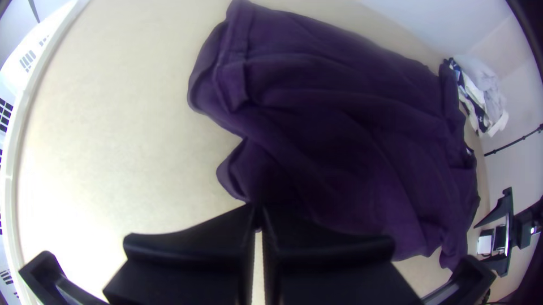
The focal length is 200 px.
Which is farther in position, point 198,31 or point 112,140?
point 198,31

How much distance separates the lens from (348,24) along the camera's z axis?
24.8 centimetres

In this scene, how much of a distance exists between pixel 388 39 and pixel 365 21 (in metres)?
0.06

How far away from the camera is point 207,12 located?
0.19m

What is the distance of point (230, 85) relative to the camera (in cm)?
14.2

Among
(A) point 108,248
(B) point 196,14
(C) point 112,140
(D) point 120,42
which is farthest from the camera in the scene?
(B) point 196,14

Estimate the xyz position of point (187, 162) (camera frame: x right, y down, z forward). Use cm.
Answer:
(-5.2, 0.4, 13.8)

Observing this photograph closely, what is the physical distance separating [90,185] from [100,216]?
1.06 inches

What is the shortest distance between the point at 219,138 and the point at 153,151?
0.05m

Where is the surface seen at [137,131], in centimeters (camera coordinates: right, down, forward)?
(-9.7, -2.0, 13.4)

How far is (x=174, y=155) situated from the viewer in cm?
13.7

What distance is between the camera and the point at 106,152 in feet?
0.41

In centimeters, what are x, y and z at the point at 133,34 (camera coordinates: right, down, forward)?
(-14.3, -14.1, 15.8)

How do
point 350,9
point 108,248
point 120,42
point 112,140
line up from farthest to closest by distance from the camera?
point 350,9, point 120,42, point 112,140, point 108,248

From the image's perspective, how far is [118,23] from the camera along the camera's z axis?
15.8 cm

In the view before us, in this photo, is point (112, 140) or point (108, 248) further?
point (112, 140)

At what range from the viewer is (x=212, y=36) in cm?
16.3

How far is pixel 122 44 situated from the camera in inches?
5.97

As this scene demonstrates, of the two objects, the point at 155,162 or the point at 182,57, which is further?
the point at 182,57

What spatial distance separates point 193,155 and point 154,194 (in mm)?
42

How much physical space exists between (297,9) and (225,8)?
0.356 feet

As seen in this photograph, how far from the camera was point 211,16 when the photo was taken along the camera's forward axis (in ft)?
0.61

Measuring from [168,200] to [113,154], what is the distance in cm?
6.1
